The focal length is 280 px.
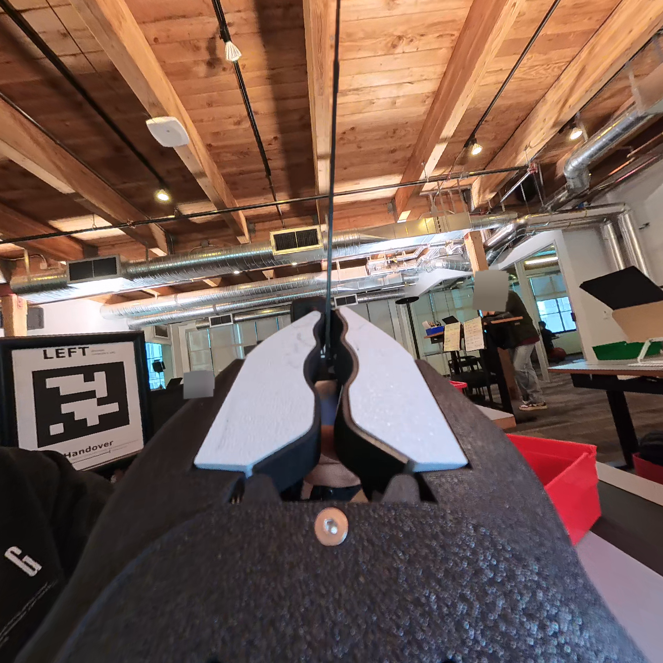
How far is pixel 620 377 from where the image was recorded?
1.677 m

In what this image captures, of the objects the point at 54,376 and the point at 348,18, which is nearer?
the point at 54,376

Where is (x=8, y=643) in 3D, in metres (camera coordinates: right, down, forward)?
(-0.255, 0.246, 0.219)

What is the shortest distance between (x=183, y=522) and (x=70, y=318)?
20.533 feet

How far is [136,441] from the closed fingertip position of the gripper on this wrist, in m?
0.743

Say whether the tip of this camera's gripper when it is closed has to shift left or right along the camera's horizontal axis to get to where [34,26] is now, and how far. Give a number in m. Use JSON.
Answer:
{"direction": "left", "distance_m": 1.912}

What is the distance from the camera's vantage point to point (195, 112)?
251.7 centimetres

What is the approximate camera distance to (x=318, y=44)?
6.072ft

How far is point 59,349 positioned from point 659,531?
1059 millimetres

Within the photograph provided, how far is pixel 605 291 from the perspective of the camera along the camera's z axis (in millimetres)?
1637

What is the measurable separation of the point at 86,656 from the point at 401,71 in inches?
135.45

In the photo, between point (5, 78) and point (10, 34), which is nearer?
point (10, 34)

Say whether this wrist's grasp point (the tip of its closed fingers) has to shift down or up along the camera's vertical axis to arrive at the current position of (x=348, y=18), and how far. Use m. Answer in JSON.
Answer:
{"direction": "up", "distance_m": 2.269}

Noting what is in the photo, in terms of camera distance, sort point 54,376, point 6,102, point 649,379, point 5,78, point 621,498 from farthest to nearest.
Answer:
point 6,102
point 5,78
point 649,379
point 54,376
point 621,498

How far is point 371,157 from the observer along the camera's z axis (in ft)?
11.366

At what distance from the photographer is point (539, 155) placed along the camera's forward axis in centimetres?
397.3

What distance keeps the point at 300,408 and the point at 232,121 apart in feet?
11.250

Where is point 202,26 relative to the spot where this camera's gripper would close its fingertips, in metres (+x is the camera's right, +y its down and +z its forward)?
(-0.895, -2.115, 1.792)

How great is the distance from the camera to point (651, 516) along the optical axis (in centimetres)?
40.4

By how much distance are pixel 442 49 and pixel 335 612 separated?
3.471 meters

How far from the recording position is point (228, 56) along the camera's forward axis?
6.513 ft

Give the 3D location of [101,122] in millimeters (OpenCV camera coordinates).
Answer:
(-2053, -1865, 2481)

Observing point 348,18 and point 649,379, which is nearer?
point 649,379

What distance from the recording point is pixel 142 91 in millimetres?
1970

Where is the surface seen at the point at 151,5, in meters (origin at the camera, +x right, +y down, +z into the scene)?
(-1.158, -2.100, 1.789)

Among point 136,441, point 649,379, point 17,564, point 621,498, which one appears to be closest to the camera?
point 17,564

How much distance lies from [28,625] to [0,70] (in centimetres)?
348.8
